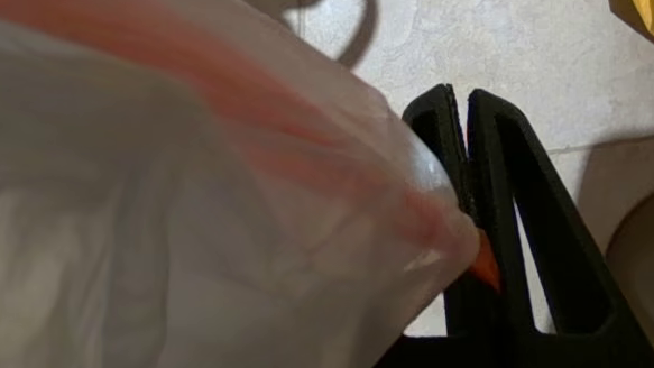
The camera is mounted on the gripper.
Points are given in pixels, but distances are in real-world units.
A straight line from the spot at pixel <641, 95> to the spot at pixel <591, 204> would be 7.6 cm long.
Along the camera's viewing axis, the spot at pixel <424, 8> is 33.3 cm out.
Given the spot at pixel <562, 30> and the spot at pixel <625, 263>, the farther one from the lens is the spot at pixel <625, 263>.
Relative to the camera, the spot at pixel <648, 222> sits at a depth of 43.9 cm.
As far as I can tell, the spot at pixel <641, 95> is 40.6 cm from the camera.
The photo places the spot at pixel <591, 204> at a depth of 44.0 cm.
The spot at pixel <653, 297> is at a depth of 42.8 cm.
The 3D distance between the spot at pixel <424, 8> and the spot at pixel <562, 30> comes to 8.4 cm.
